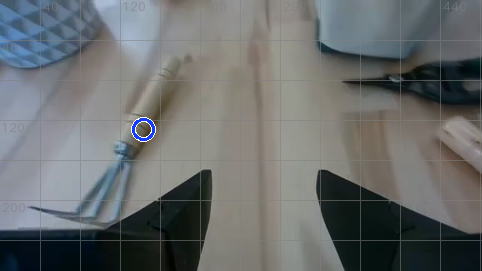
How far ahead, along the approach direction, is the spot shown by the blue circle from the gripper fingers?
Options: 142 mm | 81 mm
81 mm
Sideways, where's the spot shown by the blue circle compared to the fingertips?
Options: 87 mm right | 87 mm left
87 mm left
